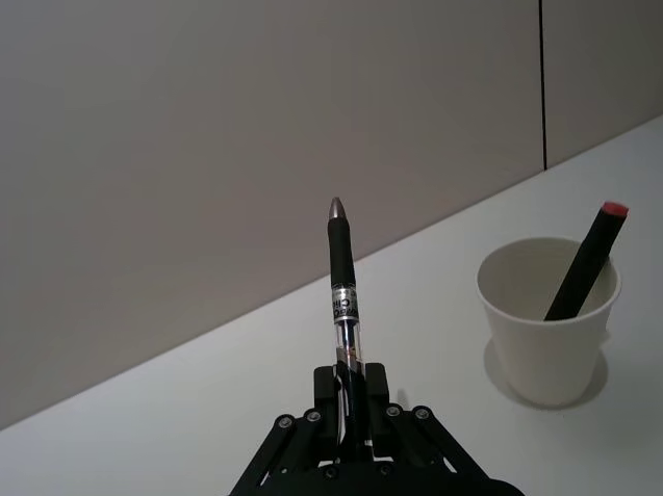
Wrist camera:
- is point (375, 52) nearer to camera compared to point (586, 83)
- Yes
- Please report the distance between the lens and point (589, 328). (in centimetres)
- 23.3 centimetres
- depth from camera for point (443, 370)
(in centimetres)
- 36.0 centimetres
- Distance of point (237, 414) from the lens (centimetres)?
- 38.4 centimetres
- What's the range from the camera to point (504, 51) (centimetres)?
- 47.9 centimetres
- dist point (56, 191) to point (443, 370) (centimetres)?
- 41.4 centimetres
